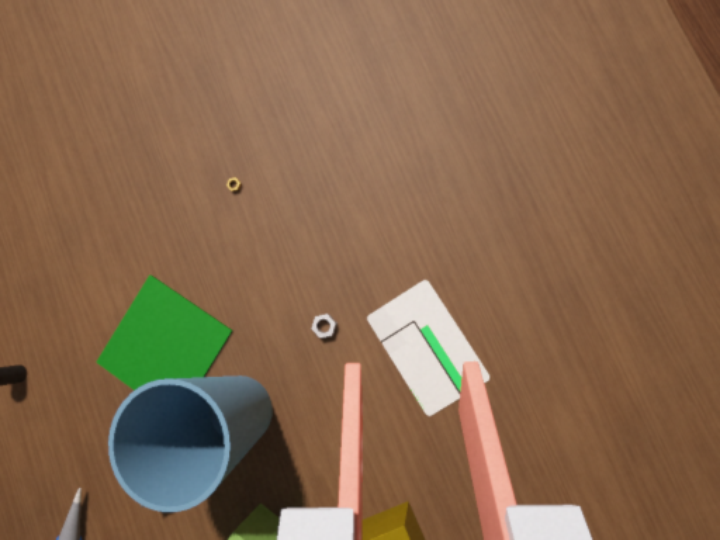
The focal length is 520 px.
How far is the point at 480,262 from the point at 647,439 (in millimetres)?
166

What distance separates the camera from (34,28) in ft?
1.515

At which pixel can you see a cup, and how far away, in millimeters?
(184,438), 368 millimeters

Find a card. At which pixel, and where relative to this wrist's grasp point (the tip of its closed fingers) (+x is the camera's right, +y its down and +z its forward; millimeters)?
(425, 346), offset (34, 23, 235)

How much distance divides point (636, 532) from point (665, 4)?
37.4 centimetres

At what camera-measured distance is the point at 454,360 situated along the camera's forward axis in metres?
0.383

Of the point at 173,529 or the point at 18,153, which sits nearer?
the point at 173,529

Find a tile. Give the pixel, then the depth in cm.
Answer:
[162,338], 41.7 cm

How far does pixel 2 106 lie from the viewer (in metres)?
0.461

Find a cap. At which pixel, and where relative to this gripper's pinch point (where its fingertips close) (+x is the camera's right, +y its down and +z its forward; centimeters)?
[13, 374], offset (-29.5, 5.1, 27.0)

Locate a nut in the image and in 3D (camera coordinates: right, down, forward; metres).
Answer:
[317,325], at (-0.032, 0.042, 0.395)

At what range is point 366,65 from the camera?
1.351 feet

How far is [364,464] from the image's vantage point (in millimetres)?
388

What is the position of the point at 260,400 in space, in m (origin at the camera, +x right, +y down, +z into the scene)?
(-0.072, 0.094, 0.377)

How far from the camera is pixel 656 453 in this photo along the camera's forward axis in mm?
358

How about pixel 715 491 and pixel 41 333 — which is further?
pixel 41 333

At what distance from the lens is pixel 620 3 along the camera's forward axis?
385 millimetres

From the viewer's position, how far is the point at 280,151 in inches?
16.43

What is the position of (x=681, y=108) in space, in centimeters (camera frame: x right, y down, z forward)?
(22.9, -11.5, 37.3)

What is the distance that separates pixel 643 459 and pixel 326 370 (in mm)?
230

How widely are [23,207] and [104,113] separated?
0.354 feet

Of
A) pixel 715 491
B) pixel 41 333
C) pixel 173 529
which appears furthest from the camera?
pixel 41 333
